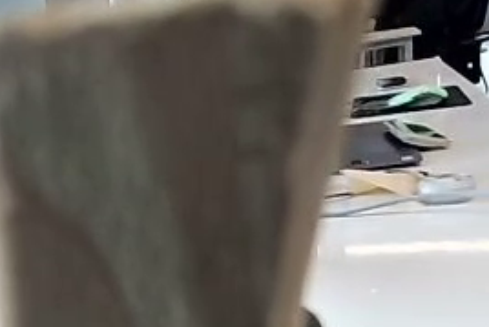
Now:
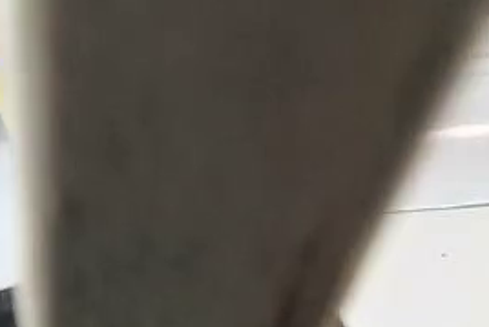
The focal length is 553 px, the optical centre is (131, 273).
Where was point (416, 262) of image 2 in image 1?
out of view
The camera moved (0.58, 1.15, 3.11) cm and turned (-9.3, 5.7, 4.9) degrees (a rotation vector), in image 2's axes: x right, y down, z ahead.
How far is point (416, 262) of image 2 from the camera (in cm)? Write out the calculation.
Same point in image 1: out of view, so can't triangulate
Estimated depth ≈ 33.4 cm
